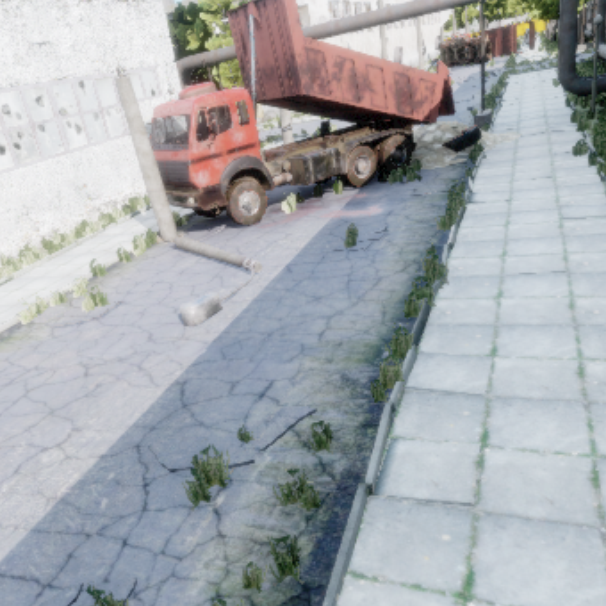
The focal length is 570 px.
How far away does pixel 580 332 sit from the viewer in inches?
329

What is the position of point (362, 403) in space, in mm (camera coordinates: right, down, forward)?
(713, 1303, 7371)

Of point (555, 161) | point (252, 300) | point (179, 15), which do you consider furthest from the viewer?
point (179, 15)

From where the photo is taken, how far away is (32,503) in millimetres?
6248

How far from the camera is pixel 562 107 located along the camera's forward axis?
90.0ft

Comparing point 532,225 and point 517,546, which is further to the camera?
point 532,225

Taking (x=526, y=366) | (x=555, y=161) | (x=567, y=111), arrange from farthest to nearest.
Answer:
(x=567, y=111) > (x=555, y=161) > (x=526, y=366)

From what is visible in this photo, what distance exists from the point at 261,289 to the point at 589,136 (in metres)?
13.7

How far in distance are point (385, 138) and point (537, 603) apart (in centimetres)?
1703

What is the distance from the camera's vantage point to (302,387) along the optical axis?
7.93m

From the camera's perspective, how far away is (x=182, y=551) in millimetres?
5323

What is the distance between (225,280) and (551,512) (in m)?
8.70

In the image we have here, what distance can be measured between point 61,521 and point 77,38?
20.6m

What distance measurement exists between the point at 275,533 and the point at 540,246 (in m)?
8.48

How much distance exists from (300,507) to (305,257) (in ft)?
27.0

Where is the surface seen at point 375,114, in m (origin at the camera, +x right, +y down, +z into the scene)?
(2.22, -6.13, 19.67)

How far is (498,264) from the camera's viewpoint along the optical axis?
11.1 meters

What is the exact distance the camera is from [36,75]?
1922 cm

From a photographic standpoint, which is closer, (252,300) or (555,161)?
(252,300)

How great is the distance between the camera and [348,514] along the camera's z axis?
5575mm

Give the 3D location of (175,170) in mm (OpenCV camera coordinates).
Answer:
(-3656, -3688, 15881)

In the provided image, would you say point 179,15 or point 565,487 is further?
point 179,15

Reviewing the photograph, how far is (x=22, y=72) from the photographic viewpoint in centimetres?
1863
